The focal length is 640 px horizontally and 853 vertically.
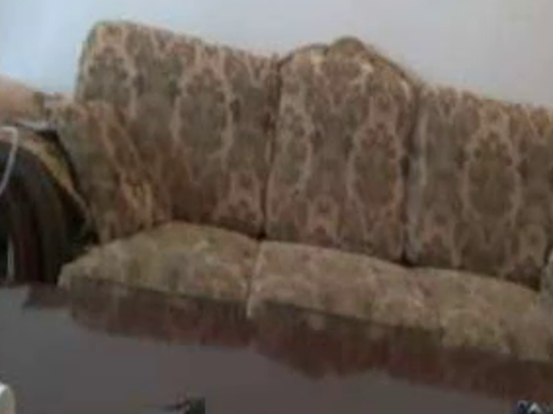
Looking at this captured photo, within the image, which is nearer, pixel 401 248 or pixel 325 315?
pixel 325 315

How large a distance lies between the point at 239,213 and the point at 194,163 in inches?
8.66

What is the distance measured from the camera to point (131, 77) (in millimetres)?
2418

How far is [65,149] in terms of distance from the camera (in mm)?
2005

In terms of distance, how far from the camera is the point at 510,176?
2380mm

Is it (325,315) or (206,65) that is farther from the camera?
(206,65)

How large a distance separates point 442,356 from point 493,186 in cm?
109.8

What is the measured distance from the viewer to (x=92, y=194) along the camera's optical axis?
1987mm

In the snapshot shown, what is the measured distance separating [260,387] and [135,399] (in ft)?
0.752

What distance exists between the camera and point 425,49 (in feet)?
8.785

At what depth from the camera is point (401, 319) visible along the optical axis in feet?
5.964

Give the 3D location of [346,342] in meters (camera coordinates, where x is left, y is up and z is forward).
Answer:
(-0.162, -0.230, 1.429)

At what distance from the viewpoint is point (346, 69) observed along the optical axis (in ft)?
8.079

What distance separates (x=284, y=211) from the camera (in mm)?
2417

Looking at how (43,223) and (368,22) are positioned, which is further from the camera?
(368,22)

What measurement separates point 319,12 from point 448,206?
0.827 meters

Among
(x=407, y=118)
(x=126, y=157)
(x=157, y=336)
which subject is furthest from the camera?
(x=407, y=118)

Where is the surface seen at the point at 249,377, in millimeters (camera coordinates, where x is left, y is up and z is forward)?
(49, -240, 1200)

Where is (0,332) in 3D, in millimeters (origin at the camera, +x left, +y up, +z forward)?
(510, -176, 1218)

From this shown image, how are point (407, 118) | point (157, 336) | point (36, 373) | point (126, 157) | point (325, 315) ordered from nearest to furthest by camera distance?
point (36, 373)
point (157, 336)
point (325, 315)
point (126, 157)
point (407, 118)

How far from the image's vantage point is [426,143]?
2419mm

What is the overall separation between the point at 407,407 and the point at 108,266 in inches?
39.85

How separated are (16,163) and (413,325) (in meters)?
1.181
